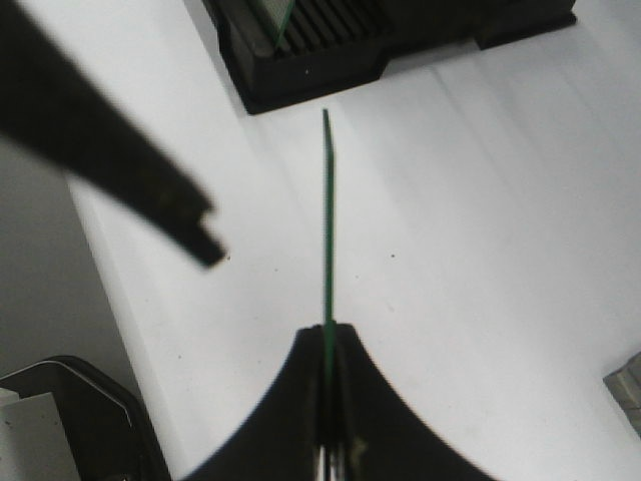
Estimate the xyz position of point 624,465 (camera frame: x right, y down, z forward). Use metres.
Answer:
(0.152, 0.119, 0.249)

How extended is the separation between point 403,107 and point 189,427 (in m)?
0.224

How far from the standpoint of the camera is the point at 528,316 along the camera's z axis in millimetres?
274

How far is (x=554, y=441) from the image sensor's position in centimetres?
24.8

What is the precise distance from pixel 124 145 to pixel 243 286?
0.147 m

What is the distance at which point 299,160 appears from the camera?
291 mm

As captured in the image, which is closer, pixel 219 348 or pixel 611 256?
pixel 219 348

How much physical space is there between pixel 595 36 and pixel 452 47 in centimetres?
12.0

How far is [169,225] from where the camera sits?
0.170 meters

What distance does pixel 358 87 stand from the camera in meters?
0.321

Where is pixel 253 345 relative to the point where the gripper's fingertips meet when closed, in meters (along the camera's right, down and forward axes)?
(-0.036, 0.025, 0.126)

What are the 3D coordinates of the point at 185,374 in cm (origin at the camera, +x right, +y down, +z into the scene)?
(-6.5, 6.8, 23.3)

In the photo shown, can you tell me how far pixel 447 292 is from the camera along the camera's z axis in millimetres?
272

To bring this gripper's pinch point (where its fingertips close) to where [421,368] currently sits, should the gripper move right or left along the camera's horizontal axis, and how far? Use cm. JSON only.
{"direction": "right", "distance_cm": 4.9}

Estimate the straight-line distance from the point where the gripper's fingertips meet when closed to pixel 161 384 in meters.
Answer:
0.141

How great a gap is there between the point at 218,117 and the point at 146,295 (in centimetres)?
11.4

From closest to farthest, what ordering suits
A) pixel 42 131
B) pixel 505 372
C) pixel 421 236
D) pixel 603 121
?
pixel 42 131 < pixel 505 372 < pixel 421 236 < pixel 603 121

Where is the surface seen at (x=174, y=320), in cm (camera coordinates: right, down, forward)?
(-7.4, 4.4, 24.2)

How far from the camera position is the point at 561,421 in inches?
9.96

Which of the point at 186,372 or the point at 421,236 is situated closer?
the point at 186,372

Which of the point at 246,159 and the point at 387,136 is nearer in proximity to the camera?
the point at 246,159

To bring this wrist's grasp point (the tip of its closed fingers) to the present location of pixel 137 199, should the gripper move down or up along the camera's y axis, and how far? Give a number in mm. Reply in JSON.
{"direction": "up", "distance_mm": 40}

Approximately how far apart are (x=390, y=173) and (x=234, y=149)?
0.094 m

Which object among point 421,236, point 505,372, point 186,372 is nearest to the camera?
point 186,372

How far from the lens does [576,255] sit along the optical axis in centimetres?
29.5

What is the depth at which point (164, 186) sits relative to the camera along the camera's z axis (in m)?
0.144

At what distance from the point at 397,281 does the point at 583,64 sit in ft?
0.750
